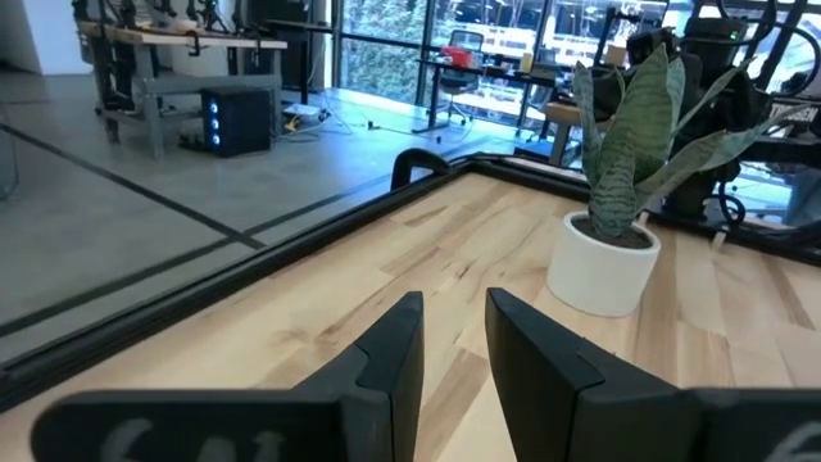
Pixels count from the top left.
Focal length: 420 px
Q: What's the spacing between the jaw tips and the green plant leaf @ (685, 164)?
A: 0.328 m
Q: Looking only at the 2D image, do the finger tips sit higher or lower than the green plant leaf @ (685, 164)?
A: lower
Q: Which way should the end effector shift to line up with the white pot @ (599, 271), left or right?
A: right
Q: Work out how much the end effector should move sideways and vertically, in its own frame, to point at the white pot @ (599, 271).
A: right 0.163 m, down 0.109 m
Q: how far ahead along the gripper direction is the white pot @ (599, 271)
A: 0.259 m
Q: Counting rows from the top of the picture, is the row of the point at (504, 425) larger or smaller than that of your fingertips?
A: larger
